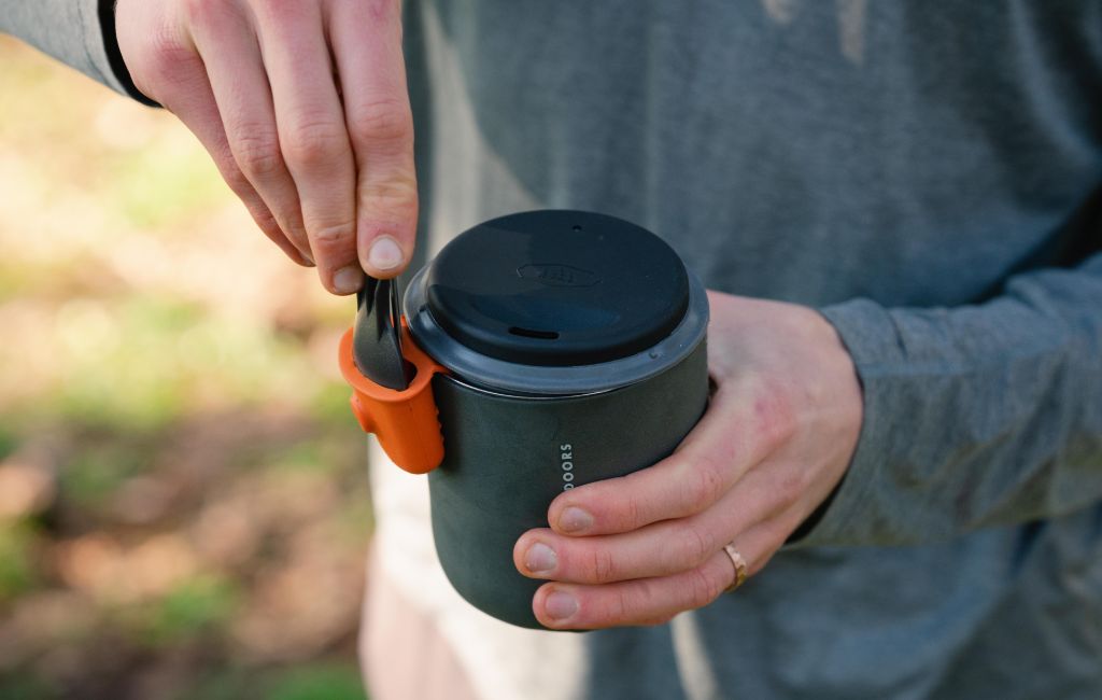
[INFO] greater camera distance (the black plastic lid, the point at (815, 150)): point at (815, 150)
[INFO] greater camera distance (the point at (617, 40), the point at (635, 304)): point at (617, 40)
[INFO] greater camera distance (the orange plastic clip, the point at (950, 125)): point at (950, 125)
